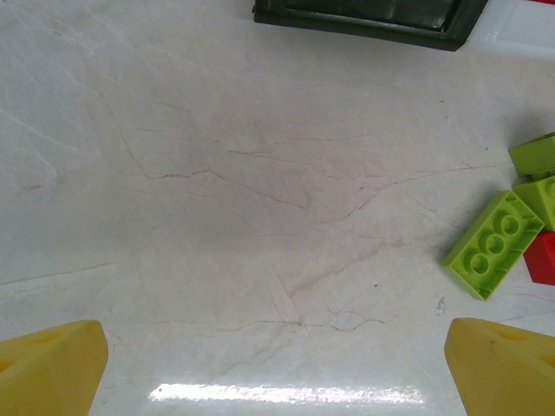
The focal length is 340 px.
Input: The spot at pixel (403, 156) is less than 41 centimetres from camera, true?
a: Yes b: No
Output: a
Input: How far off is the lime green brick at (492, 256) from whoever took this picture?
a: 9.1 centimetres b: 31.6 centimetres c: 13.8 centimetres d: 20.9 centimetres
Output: d
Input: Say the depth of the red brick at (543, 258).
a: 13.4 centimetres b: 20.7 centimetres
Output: b
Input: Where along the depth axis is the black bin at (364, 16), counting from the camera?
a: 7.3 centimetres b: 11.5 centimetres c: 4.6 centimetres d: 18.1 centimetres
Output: d
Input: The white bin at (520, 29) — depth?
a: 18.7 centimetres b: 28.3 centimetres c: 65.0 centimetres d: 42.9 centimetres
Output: a
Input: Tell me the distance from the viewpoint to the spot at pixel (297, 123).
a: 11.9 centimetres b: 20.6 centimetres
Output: b
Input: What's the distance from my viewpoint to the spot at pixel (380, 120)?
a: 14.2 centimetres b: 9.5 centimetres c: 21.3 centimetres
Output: c
